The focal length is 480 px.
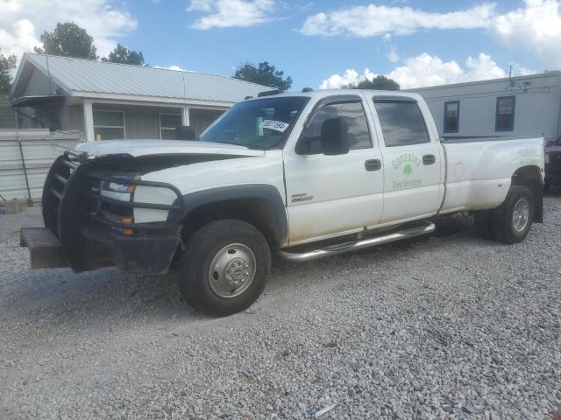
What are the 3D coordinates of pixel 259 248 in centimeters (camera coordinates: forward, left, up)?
(410, 18, -33)

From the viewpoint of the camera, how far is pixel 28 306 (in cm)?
443

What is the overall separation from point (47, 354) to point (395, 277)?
3.35 meters

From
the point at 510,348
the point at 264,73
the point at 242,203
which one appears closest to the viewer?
the point at 510,348

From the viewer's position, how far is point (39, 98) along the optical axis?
1631 cm

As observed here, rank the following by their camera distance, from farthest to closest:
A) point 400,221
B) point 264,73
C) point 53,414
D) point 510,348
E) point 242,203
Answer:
point 264,73, point 400,221, point 242,203, point 510,348, point 53,414

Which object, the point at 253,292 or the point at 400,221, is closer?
the point at 253,292

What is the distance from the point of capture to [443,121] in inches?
781

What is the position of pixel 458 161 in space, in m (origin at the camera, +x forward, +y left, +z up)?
(5.69, -2.12, 0.58)

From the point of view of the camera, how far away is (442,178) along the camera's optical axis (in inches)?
219

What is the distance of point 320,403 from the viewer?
2826 mm

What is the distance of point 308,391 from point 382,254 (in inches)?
131

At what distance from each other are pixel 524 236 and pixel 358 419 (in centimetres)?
495

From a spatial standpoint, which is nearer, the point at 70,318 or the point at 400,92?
the point at 70,318

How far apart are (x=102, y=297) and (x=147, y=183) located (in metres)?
1.69

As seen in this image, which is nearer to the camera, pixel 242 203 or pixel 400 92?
pixel 242 203

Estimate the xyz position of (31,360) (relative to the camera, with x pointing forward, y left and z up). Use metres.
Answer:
(3.41, 1.78, -1.07)

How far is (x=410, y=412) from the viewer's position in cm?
274

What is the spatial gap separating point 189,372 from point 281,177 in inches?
71.3

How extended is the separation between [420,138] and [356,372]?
10.4 ft

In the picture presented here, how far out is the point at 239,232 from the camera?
3.95 metres

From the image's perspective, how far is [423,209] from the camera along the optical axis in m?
5.46

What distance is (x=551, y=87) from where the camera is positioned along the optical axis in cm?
1662
